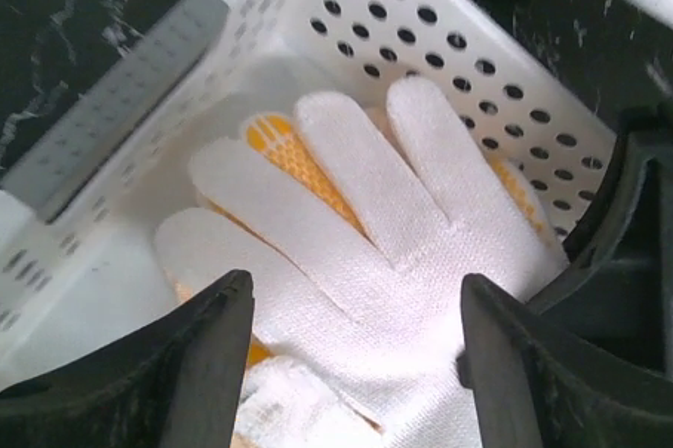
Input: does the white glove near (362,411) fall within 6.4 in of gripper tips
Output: Yes.
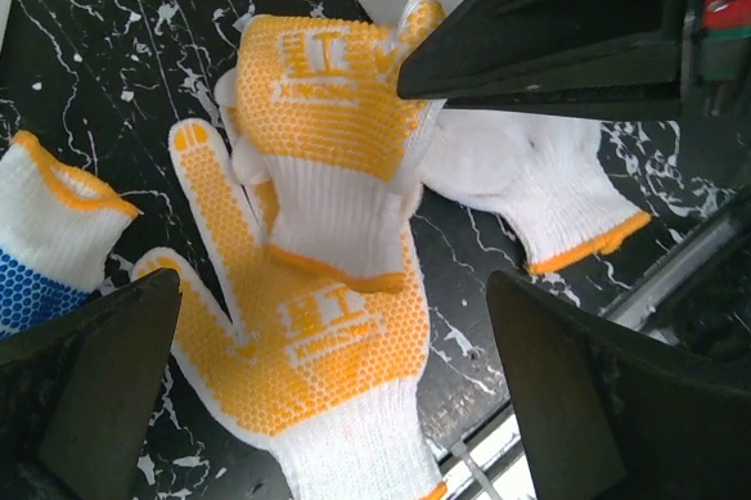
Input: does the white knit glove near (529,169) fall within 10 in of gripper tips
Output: Yes.
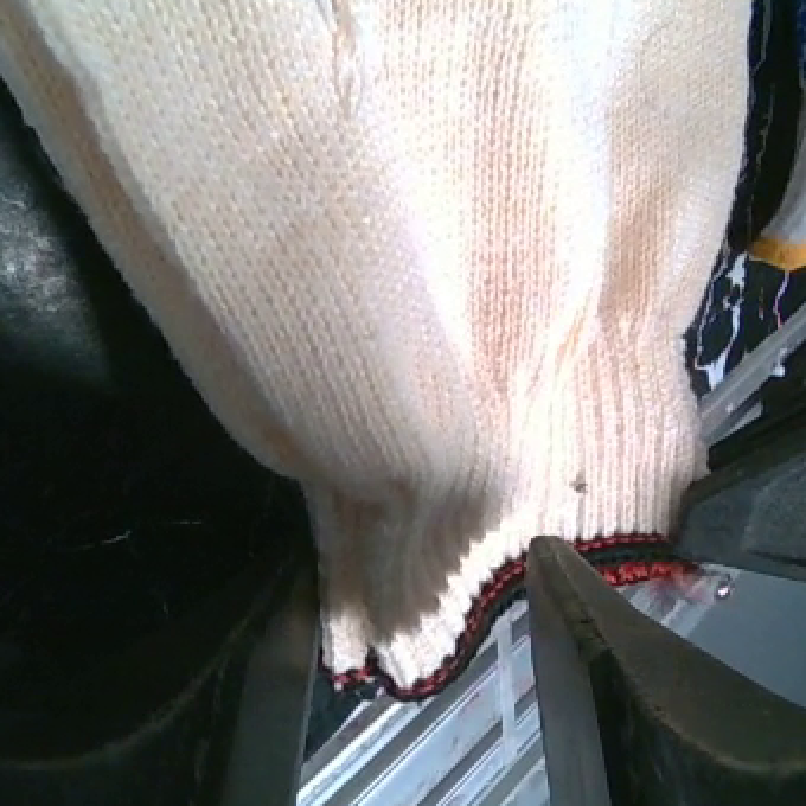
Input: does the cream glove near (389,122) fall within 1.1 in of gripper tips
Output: No.
